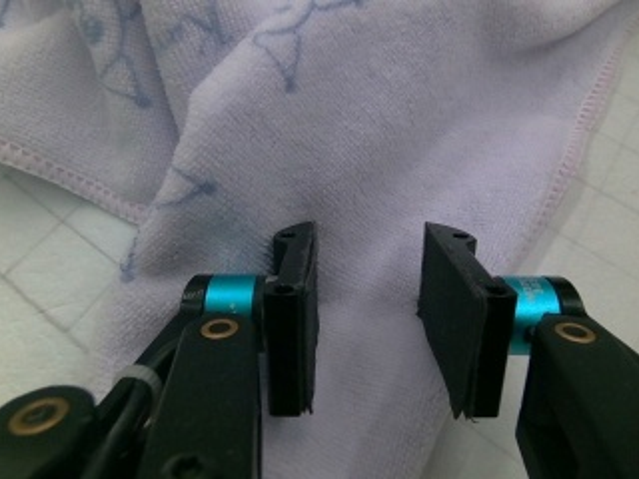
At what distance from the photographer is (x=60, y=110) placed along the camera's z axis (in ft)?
0.320

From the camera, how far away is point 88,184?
0.101 m

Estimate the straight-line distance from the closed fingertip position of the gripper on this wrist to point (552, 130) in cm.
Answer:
6.8

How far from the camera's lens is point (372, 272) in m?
0.098

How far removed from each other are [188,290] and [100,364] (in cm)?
2.9

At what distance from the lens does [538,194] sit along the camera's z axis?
117 mm

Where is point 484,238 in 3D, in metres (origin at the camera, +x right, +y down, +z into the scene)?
(0.038, 0.000, 0.099)

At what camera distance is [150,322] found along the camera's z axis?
0.090 m

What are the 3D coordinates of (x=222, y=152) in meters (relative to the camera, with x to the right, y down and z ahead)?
(-0.020, -0.018, 0.089)

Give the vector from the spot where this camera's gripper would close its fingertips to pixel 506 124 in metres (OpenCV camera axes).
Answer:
(0.042, -0.041, 0.010)

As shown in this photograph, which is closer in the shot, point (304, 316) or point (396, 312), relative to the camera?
point (304, 316)

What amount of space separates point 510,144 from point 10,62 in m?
0.122

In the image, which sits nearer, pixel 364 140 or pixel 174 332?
pixel 174 332

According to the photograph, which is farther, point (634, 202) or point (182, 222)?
point (634, 202)

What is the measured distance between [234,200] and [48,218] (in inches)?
2.48

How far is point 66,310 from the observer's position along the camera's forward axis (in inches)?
4.31

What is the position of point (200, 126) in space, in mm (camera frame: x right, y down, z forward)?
(-24, -23, 88)

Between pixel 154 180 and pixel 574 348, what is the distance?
3.52 inches

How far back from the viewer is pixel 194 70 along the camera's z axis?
0.321 feet

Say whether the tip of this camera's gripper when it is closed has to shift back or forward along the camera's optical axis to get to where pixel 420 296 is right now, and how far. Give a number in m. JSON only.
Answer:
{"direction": "back", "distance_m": 0.018}

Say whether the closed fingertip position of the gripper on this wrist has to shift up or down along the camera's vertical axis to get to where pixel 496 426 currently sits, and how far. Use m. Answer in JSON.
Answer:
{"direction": "down", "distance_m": 0.035}

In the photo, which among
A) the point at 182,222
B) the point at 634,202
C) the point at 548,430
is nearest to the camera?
the point at 548,430

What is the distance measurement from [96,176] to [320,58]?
5.8 centimetres

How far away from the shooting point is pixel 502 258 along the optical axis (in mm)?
97

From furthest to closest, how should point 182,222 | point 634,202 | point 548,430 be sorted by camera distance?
point 634,202 → point 182,222 → point 548,430

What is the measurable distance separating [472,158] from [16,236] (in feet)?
0.407

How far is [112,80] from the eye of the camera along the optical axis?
9.7 cm
